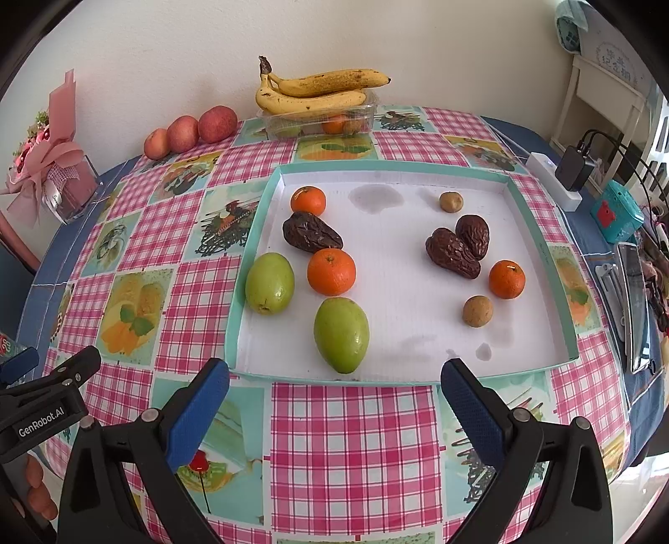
To get to the large orange mandarin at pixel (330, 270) in this view, which way must the wrinkled dark brown date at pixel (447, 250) slide, left or right? Answer: Left.
Toward which side of the frame must the wrinkled dark brown date be moved to get to the green fruit at pixel (340, 324)? Say left or right. Answer: Left.
Is the width of the green fruit at pixel (340, 324) over 1.7 cm? (Y/N) Answer: Y.
